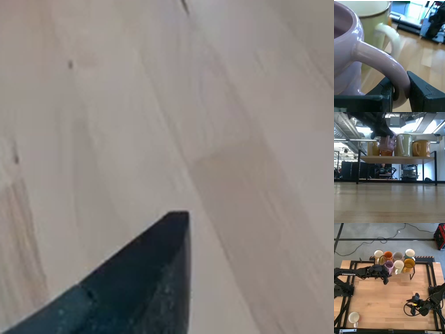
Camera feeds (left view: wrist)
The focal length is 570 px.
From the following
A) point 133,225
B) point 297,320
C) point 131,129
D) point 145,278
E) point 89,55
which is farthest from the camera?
point 89,55

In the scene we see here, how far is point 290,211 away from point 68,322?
9.51 inches

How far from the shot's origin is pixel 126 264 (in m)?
0.082

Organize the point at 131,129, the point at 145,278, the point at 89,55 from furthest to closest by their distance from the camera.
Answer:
the point at 89,55 → the point at 131,129 → the point at 145,278

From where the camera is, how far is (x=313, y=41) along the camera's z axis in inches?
13.68

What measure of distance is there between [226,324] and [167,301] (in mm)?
207

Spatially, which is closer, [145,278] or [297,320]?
[145,278]

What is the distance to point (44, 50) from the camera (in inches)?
16.56

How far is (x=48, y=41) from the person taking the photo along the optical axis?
1.391 feet

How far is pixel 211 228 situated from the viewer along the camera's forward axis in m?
0.306

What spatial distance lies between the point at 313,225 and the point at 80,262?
12.8cm

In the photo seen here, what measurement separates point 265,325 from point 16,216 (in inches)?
6.49

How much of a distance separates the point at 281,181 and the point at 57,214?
132 mm

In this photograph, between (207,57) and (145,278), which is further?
(207,57)

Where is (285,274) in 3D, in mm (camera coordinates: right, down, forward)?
(59, 53, 280)

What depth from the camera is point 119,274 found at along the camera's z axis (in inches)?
3.10

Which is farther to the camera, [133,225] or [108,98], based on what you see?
[108,98]

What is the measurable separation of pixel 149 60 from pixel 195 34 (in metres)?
0.036

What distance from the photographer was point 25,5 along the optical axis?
0.454 m

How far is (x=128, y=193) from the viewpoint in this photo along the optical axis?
1.098ft

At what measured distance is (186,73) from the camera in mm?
367

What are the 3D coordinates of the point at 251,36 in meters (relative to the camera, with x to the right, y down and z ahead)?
(0.056, -0.085, 0.366)

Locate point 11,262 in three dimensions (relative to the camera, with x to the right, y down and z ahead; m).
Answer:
(-0.087, 0.054, 0.337)
